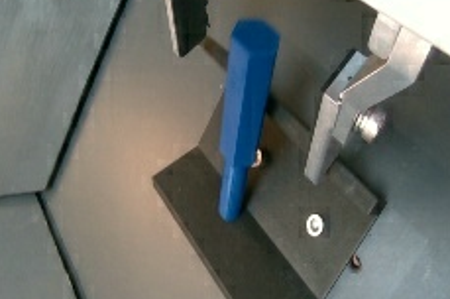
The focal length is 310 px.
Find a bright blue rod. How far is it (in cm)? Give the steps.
Location: (240, 119)
Edges: (223, 117), (262, 123)
Apparent size = √((262 − 223)² + (123 − 117)²) = 39 px
True size ≈ 1.9 cm
Distance = focal length × true size / apparent size = 310 × 1.9 / 39 = 15.1 cm
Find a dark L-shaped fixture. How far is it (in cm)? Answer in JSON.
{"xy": [280, 248], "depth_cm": 19.4}
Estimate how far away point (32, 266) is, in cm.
31.2
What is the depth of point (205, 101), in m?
0.24
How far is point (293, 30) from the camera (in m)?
0.21
